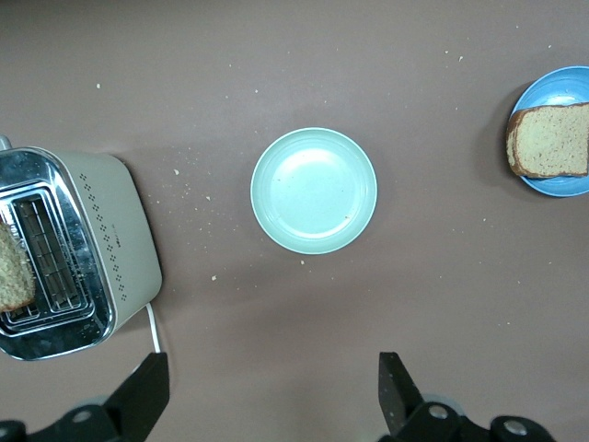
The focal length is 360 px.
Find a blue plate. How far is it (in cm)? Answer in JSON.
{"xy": [314, 180], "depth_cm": 57.3}
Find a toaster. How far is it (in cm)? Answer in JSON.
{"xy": [72, 209], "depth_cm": 40.3}
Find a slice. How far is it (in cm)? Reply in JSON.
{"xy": [547, 135], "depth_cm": 53.7}
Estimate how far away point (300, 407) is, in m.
0.637
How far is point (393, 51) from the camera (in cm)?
55.2
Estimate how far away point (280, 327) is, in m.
0.614
